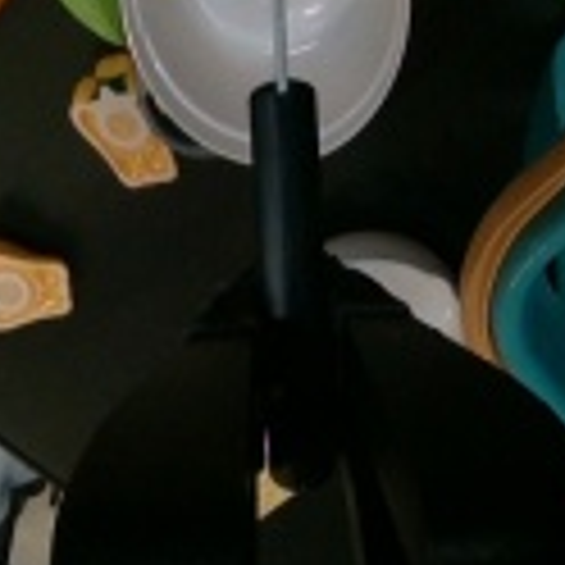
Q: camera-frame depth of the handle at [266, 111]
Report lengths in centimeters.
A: around 12.0 centimeters
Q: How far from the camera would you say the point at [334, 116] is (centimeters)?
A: around 31.6 centimeters
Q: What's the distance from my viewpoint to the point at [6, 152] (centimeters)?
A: around 40.2 centimeters
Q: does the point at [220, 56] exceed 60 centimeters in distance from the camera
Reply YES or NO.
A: NO
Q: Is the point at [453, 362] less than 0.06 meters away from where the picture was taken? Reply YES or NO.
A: NO
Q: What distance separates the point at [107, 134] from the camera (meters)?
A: around 0.362 meters
